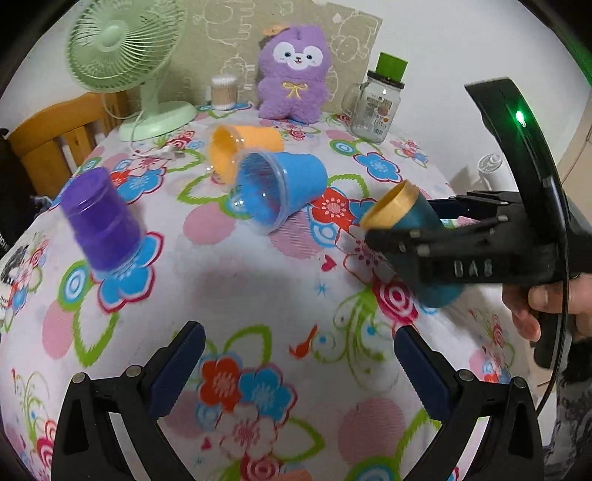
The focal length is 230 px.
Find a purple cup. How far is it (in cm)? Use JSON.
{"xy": [107, 232], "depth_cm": 13.8}
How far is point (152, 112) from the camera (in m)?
0.309
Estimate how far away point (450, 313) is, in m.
0.199
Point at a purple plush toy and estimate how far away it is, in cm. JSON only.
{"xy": [291, 91], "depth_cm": 33.4}
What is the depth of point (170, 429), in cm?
10.7
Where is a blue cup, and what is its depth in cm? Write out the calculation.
Location: (266, 174)
Opposite edges: (276, 229), (282, 152)
Size in pixels = √((282 - 276)² + (229 - 152)²) = 77 px
Real size ≈ 6.8 cm
Distance = focal length × real size / size in pixels = 230 × 6.8 / 77 = 20.3 cm
